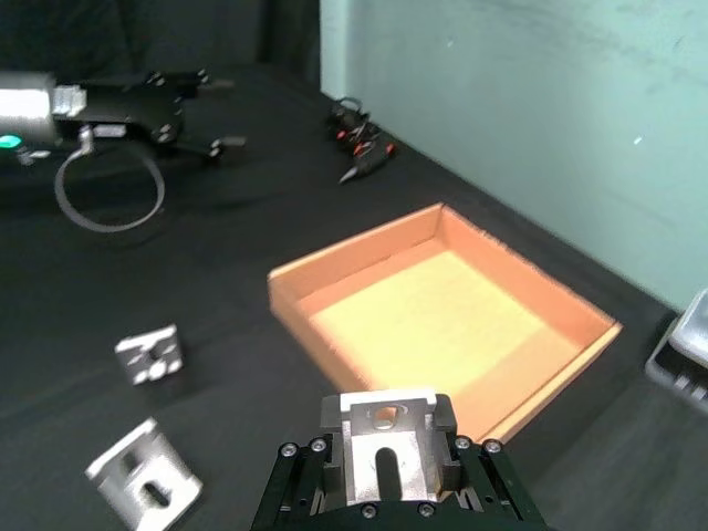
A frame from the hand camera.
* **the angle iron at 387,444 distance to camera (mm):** 158
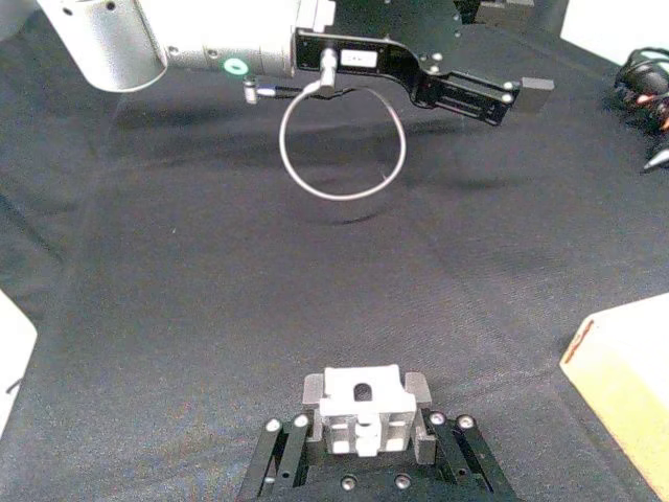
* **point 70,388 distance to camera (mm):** 204
